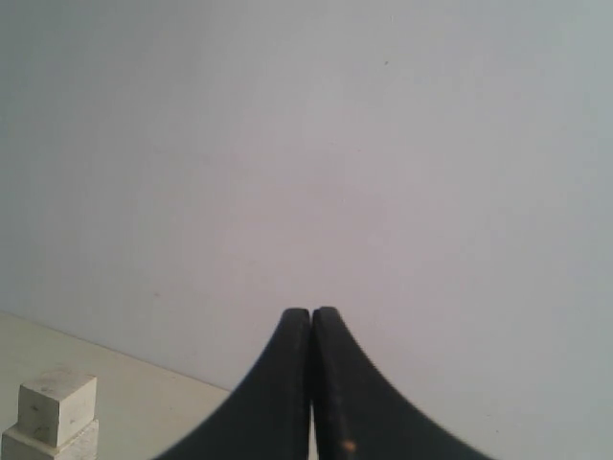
The camera sees point <53, 147> at a depth of 80.6 cm.
The distance separating point <604, 412> and point <206, 71> is roughly 69.4 cm.
When point <206, 71> and point <65, 179> are compared by distance to the camera, the closer is point <206, 71>.
As far as I can tell, point <420, 97> is 59.8 cm from the camera.
Looking at point <187, 382> and point <604, 412>, what sits nearer the lens is point <604, 412>.
Point <355, 197> is at a depth of 64.8 cm.
